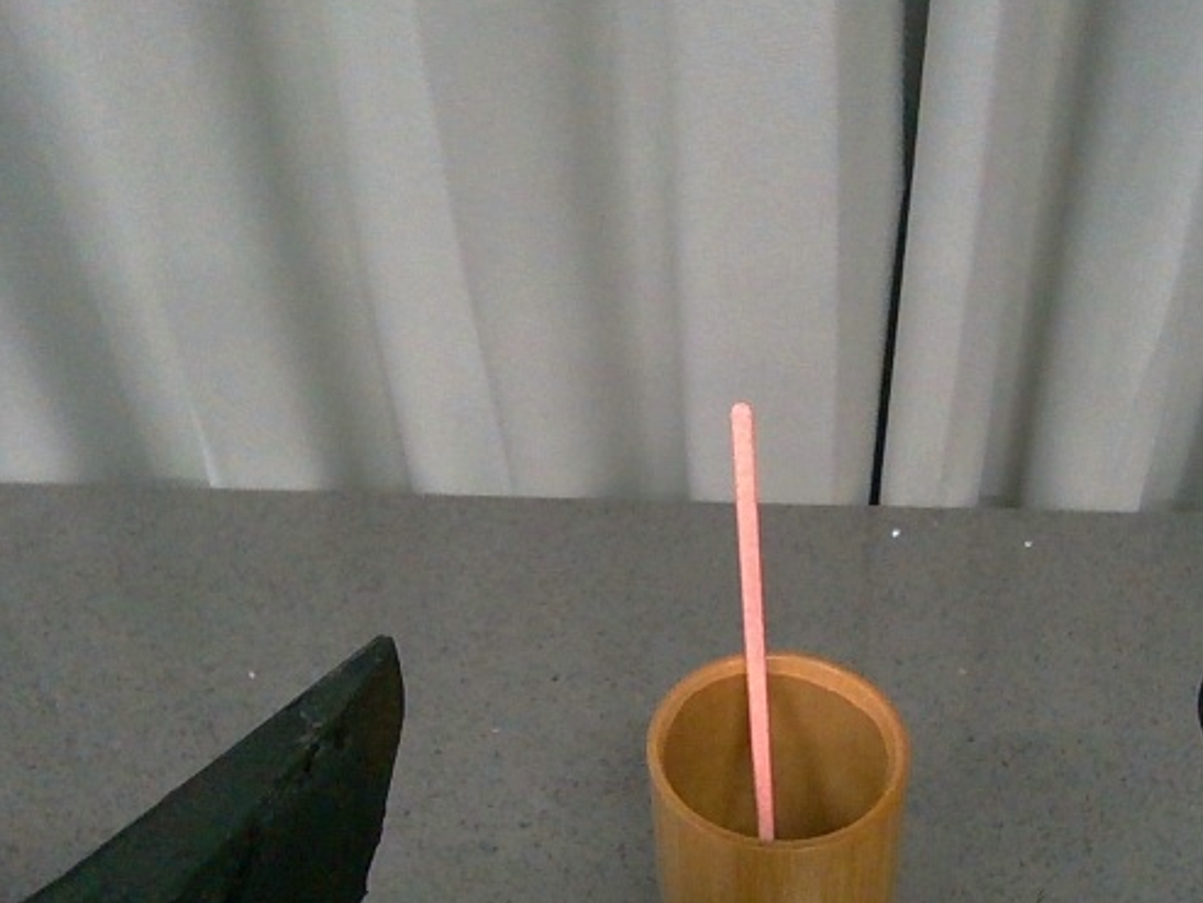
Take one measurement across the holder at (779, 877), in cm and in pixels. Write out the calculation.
Physical size ≈ 7.2 cm
Opposite edges: (657, 838), (899, 838)
Size in pixels = 899 − 657 = 242 px
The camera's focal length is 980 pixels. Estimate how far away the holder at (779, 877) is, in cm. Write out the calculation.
Distance from the camera = focal length × physical size ÷ size in pixels = 980 × 7.2 ÷ 242 = 29.2 cm
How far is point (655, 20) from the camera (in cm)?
53.5
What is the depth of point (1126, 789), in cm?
44.2
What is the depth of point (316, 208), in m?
0.61
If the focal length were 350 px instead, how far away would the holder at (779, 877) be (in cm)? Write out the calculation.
Distance from the camera = focal length × physical size ÷ size in pixels = 350 × 7.2 ÷ 242 = 10.4 cm
